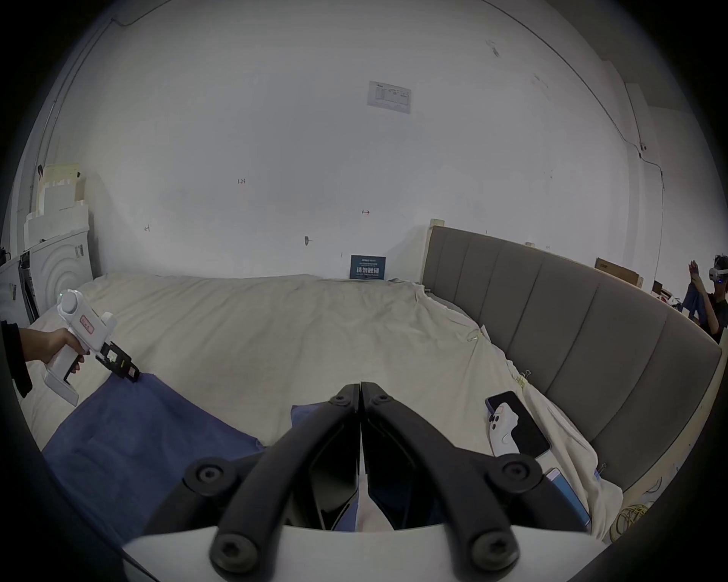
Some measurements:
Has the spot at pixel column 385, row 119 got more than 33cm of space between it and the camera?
Yes.
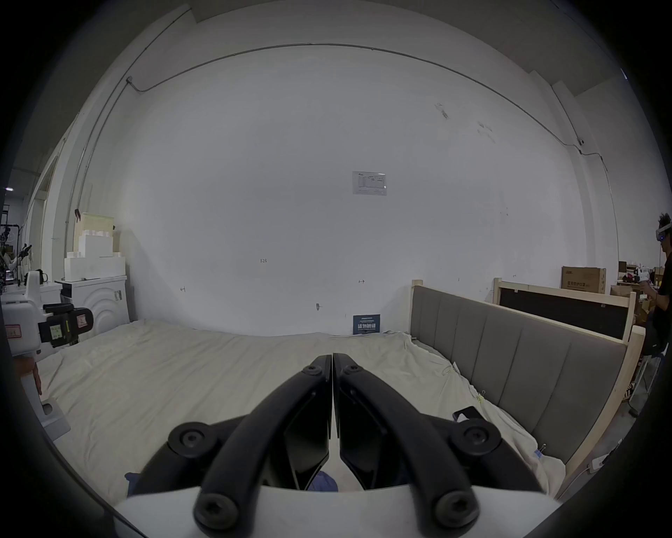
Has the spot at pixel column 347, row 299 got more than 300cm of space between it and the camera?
No.
